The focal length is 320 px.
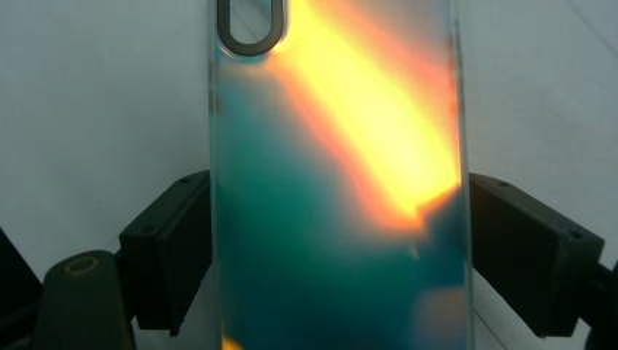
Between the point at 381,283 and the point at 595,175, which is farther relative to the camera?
the point at 595,175

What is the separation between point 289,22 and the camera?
0.280 ft

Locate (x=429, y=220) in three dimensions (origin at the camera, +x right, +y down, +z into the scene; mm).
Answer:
(32, 12, 83)

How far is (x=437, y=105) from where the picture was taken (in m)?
0.08

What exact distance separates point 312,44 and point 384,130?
30mm

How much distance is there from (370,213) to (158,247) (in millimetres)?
51

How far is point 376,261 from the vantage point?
0.273 feet

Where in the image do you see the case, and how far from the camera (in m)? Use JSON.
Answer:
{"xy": [335, 181], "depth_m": 0.084}

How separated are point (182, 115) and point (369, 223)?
73mm

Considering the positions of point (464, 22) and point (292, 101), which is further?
point (464, 22)

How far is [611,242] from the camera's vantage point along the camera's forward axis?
10.4cm

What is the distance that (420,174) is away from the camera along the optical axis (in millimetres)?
84

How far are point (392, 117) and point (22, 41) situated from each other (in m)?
0.13

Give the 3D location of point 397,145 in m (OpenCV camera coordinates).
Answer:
(0.023, -0.008, 0.084)

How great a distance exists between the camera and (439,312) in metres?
0.08

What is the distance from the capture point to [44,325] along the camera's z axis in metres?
0.05

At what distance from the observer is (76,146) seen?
10.9 centimetres
